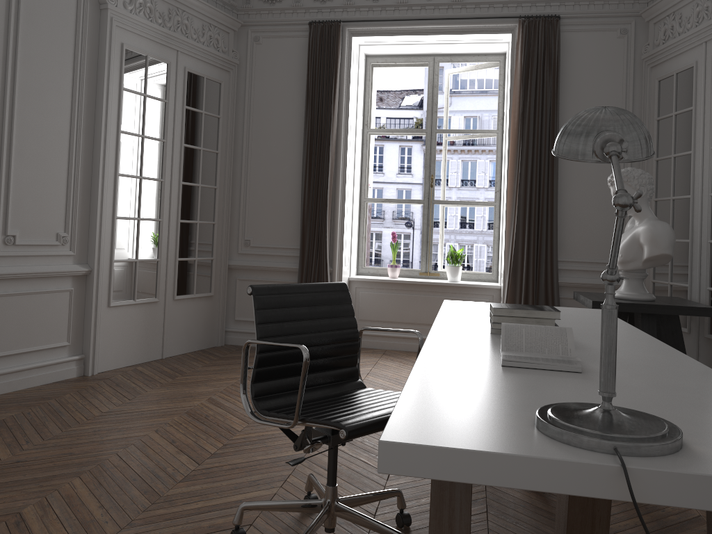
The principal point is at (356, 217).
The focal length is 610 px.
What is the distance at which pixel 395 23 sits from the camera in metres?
5.74

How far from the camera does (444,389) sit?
1.51m

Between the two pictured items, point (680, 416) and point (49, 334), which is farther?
point (49, 334)

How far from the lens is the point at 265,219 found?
235 inches

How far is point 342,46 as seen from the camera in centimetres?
583

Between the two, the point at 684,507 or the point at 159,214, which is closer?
the point at 684,507

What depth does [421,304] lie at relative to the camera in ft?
19.7

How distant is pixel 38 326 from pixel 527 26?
15.1 ft

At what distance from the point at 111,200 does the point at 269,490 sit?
283 centimetres

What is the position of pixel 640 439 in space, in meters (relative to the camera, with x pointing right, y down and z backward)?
(0.51, 0.40, -1.11)

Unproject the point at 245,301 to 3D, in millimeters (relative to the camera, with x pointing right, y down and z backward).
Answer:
(-1077, 818, -5966)

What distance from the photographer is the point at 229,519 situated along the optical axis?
2.38 m

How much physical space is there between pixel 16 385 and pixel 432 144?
4.23m

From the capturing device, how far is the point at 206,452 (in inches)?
121

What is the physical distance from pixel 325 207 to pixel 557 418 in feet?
15.2

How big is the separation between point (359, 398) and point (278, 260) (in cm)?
378

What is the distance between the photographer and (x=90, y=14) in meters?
4.53

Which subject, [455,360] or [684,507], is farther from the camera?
[455,360]

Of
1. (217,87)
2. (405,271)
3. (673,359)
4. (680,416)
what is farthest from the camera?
(405,271)

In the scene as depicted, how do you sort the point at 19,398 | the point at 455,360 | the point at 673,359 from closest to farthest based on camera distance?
the point at 455,360 → the point at 673,359 → the point at 19,398

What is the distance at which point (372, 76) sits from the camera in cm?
665

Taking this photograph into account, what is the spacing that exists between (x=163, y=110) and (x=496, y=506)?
3983 mm

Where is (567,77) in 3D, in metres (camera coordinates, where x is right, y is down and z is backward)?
(1.89, -1.25, -5.49)
